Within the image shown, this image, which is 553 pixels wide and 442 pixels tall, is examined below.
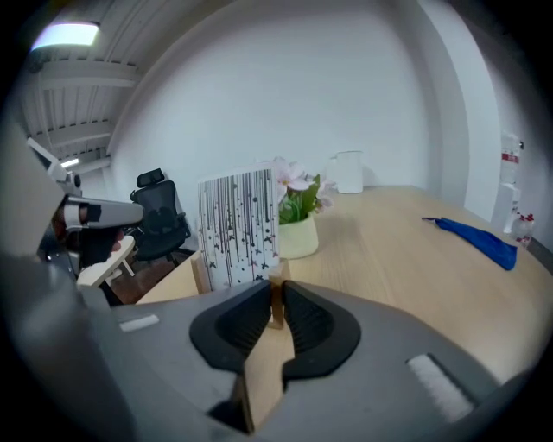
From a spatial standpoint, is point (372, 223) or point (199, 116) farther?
point (199, 116)

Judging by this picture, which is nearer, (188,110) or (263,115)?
(263,115)

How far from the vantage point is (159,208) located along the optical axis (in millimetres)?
1143

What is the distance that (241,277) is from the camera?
0.371 ft

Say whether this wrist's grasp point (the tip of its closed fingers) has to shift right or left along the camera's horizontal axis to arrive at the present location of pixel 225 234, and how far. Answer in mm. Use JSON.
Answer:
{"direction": "left", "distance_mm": 43}

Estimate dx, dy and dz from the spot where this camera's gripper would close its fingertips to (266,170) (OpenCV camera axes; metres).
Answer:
(-0.004, -0.094, 0.001)

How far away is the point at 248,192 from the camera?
108 millimetres

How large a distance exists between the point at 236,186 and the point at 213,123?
1.13 m

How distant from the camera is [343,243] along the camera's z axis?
272 mm

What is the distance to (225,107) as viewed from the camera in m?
0.76

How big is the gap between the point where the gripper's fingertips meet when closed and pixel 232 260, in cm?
4.1

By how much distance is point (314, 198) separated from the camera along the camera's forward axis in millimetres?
230

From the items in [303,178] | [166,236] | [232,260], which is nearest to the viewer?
[232,260]

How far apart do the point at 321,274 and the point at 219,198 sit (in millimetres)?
195

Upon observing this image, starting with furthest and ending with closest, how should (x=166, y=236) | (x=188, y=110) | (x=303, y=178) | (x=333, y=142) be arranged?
(x=166, y=236) > (x=188, y=110) > (x=333, y=142) > (x=303, y=178)

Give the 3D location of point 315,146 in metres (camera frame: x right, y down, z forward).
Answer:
(0.227, -0.448, 0.738)

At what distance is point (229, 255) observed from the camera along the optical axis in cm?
11.5

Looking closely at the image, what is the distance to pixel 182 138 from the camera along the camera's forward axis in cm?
95.6

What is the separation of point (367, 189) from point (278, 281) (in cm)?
78.1

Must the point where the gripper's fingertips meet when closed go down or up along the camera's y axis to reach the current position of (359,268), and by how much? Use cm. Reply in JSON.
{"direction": "down", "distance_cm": 3.5}

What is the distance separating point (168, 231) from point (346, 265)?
1.72 meters

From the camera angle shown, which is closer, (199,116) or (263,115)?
(263,115)

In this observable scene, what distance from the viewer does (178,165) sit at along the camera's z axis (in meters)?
1.09

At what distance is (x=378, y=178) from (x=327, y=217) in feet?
1.99

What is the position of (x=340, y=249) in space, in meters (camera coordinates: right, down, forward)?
(0.129, 0.067, 0.255)

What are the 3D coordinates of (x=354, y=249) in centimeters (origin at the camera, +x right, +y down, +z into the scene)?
(15.8, 6.5, 24.7)

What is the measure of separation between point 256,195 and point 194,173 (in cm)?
131.1
